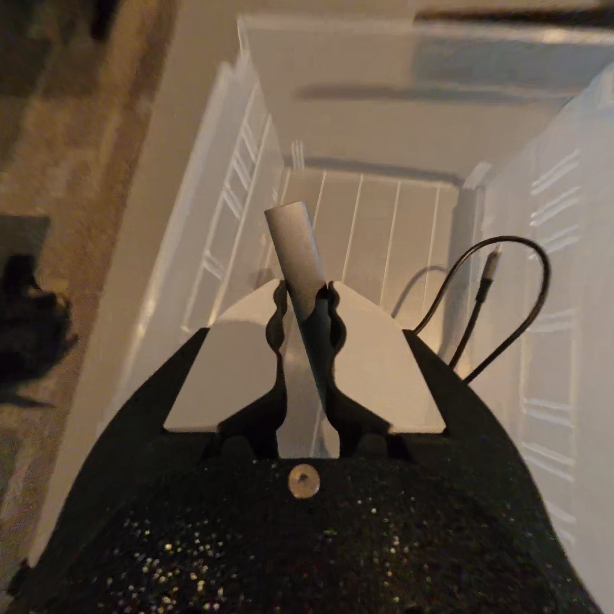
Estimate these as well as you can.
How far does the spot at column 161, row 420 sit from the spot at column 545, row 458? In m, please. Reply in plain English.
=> Measured point to point, the spot at column 545, row 458 and the spot at column 161, row 420 are 0.173 m apart.
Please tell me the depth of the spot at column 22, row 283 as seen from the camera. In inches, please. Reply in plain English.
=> In this image, the depth of the spot at column 22, row 283 is roughly 45.2 in.
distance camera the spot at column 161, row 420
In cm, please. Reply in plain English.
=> The z-distance from the camera to the spot at column 161, row 420 is 6.3 cm.
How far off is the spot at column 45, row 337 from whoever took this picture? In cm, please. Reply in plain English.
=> The spot at column 45, row 337 is at a depth of 104.8 cm.
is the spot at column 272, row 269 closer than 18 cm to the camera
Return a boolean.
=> False
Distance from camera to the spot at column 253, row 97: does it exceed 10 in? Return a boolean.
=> False
